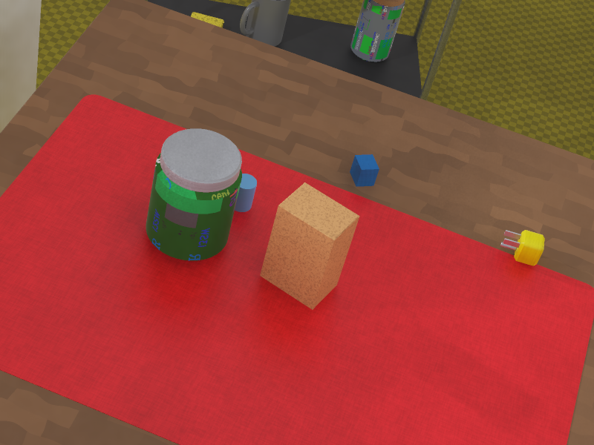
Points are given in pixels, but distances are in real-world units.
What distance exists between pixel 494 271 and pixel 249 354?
0.948 feet

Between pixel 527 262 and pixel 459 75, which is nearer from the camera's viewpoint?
pixel 527 262

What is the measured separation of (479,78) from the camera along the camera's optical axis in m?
2.820

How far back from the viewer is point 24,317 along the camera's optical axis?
3.471 feet

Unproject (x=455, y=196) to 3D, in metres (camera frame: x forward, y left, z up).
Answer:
(1.291, -0.170, 0.028)

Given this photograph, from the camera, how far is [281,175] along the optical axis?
1.258m

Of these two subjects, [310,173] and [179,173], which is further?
[310,173]

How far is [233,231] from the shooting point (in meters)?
1.186

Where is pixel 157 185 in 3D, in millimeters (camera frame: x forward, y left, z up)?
(1099, 127, 34)

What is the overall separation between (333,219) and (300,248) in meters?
0.042

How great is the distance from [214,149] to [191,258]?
0.357 ft

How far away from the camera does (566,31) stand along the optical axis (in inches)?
119.70

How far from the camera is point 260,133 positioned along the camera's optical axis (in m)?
1.300

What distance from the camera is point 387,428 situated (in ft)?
3.449

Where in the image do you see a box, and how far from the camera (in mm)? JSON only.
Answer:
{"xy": [308, 245], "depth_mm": 1088}

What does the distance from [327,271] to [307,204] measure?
0.217 feet

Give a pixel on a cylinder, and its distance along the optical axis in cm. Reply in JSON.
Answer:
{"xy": [246, 193], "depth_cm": 118.8}

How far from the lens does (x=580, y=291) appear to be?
1.223 m
